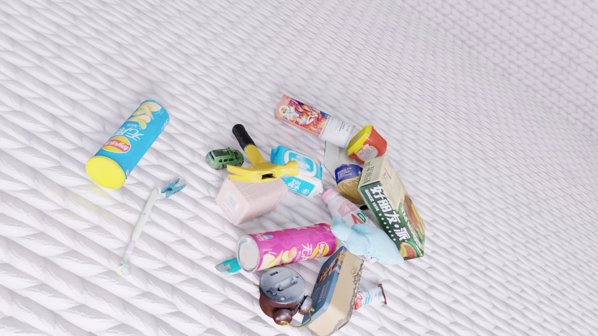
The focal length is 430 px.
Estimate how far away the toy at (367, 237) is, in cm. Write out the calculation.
Opposite edges: (331, 231), (398, 250)
Physical size ~ 14.5 cm
Size in pixels = sqrt((398 - 331)**2 + (250 - 231)**2) = 70 px
Depth = focal length * physical size / size in pixels = 430 * 14.5 / 70 = 89.1 cm
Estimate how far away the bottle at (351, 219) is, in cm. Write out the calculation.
Opposite edges: (327, 189), (377, 261)
Physical size ~ 20.4 cm
Size in pixels = sqrt((377 - 327)**2 + (261 - 189)**2) = 88 px
Depth = focal length * physical size / size in pixels = 430 * 20.4 / 88 = 99.7 cm
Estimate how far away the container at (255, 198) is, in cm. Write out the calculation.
Opposite edges: (215, 196), (284, 195)
Physical size ~ 14.1 cm
Size in pixels = sqrt((284 - 215)**2 + (196 - 195)**2) = 69 px
Depth = focal length * physical size / size in pixels = 430 * 14.1 / 69 = 87.9 cm
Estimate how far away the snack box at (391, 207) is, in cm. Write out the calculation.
Opposite edges: (367, 161), (419, 257)
Physical size ~ 26.0 cm
Size in pixels = sqrt((419 - 367)**2 + (257 - 161)**2) = 109 px
Depth = focal length * physical size / size in pixels = 430 * 26.0 / 109 = 102.6 cm
